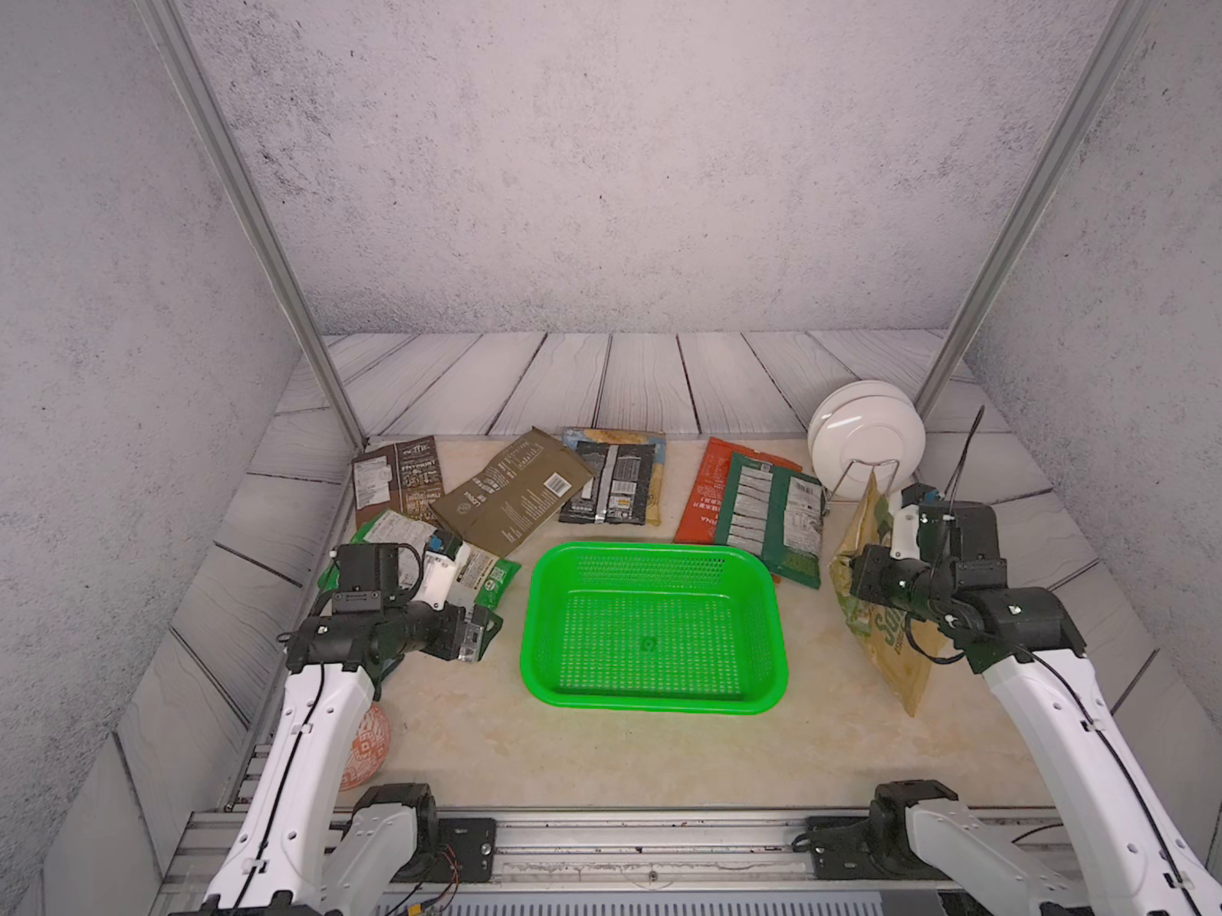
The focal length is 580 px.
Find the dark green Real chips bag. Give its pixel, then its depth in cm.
(773, 510), 108.4 cm
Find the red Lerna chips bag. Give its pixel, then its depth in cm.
(699, 523), 107.7 cm
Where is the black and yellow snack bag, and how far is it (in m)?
(627, 464), 1.125 m
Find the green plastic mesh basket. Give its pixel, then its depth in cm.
(657, 626), 95.0 cm
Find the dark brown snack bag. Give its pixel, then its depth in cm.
(394, 475), 114.9 cm
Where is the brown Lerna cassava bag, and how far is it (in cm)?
(499, 504), 108.8 cm
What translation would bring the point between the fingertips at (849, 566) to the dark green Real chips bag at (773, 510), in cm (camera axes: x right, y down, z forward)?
-0.5, -5.8, 32.3
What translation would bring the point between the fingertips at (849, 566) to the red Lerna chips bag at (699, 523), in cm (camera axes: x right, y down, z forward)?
-14.4, -3.4, 31.6
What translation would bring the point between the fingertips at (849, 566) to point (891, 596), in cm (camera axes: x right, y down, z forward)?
-0.8, 1.4, -12.6
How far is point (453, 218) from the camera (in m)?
0.924
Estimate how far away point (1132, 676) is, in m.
0.746
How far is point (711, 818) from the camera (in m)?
0.776
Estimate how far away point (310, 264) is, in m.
0.972
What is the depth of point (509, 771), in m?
0.814
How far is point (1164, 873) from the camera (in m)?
0.380
